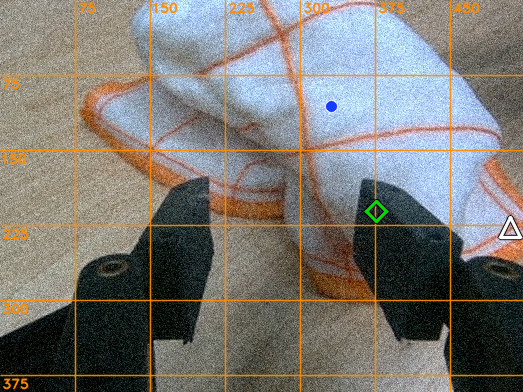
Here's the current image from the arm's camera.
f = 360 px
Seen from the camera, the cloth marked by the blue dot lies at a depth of 4.6 in.
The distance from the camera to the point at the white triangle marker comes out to 5.6 in.
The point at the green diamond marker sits 3.3 in from the camera.
